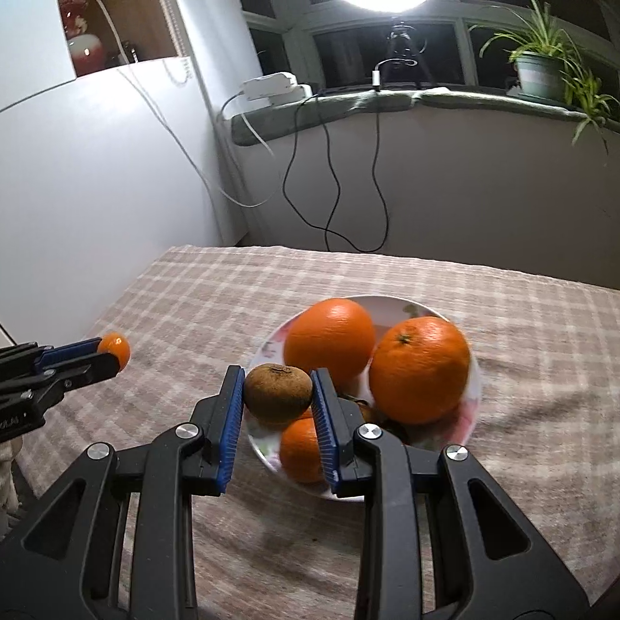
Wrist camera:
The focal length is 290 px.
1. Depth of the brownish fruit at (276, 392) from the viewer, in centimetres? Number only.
10.5
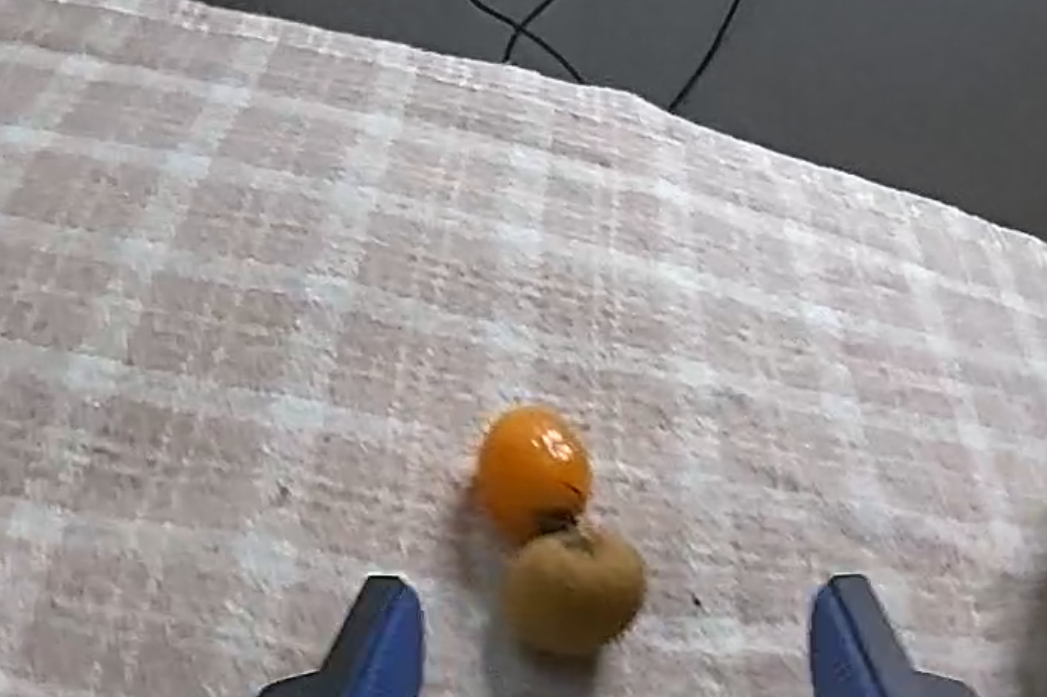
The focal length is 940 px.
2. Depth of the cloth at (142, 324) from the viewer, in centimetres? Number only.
19.9
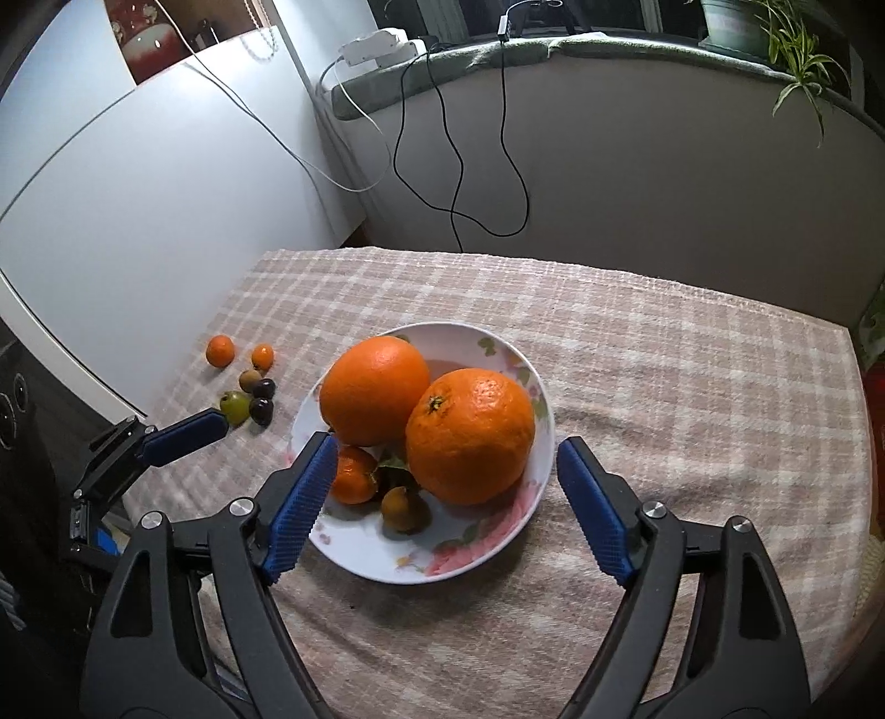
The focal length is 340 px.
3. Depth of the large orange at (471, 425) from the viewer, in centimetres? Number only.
15.4
